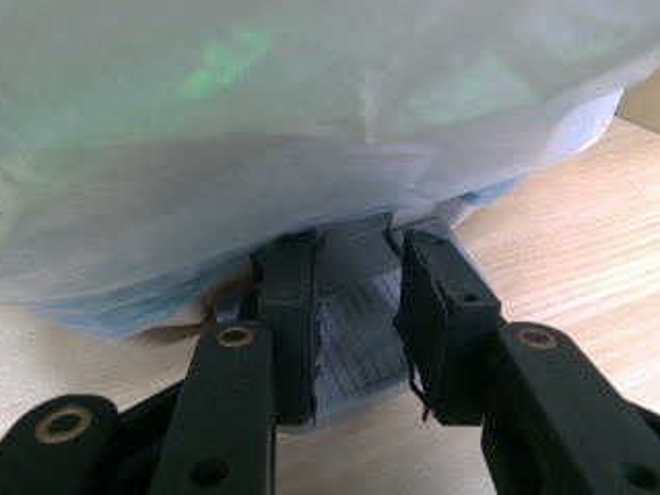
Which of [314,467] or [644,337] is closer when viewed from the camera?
[314,467]

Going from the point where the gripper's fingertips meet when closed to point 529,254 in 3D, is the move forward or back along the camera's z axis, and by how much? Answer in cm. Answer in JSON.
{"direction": "forward", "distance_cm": 3.5}

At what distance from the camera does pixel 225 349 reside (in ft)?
0.216

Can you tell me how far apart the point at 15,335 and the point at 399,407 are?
0.333 feet

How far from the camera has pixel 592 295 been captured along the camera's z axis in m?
0.140

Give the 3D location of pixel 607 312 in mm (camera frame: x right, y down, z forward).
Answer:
(84, 20, 137)

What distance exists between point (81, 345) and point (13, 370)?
17 millimetres

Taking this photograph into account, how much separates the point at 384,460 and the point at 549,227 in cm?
10.0

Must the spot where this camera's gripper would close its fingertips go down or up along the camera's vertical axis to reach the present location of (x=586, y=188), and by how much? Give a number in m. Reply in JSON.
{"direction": "up", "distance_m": 0.030}

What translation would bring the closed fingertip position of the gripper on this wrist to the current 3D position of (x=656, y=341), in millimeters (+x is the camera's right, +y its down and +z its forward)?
(88, 20, 18)

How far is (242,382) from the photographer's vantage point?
0.059 metres

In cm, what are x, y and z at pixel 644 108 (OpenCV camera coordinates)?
(13.8, -6.1, 19.8)

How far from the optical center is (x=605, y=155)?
186 mm

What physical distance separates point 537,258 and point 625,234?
3.9 cm

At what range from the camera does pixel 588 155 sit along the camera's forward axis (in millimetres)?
185

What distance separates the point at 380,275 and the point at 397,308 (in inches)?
0.43

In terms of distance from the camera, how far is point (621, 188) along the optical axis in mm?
174

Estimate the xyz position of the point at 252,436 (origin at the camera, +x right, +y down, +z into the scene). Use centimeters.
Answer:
(-0.9, 2.2, 5.1)

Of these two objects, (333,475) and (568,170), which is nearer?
(333,475)

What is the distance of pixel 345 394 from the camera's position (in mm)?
95

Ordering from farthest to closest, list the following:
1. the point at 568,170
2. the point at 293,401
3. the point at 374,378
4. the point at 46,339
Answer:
the point at 568,170 → the point at 46,339 → the point at 374,378 → the point at 293,401

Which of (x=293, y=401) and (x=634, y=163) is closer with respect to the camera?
(x=293, y=401)

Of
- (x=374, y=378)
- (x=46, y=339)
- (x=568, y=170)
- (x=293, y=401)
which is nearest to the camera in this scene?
(x=293, y=401)

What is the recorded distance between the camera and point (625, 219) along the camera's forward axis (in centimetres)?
16.3

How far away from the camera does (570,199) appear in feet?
0.549

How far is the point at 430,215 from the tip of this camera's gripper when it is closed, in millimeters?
32
